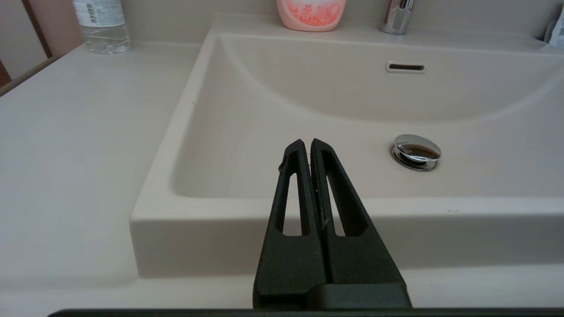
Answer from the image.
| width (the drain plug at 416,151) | 0.064 meters |
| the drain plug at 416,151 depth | 0.397 meters |
